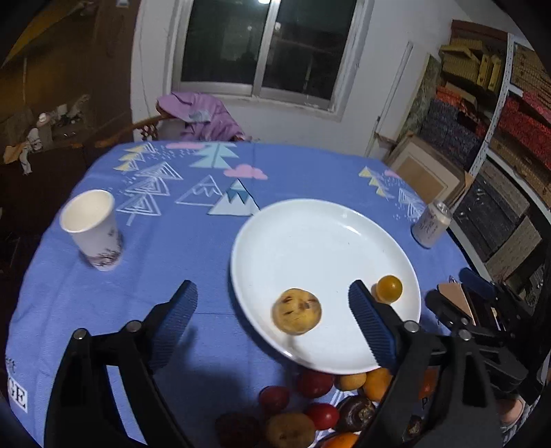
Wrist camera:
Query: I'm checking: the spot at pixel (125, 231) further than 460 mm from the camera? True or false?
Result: false
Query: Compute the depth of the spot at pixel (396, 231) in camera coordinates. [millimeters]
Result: 386
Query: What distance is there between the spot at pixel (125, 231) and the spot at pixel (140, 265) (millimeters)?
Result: 73
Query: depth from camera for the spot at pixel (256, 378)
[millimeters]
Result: 166
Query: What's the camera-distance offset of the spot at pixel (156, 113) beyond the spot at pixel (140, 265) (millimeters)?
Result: 821
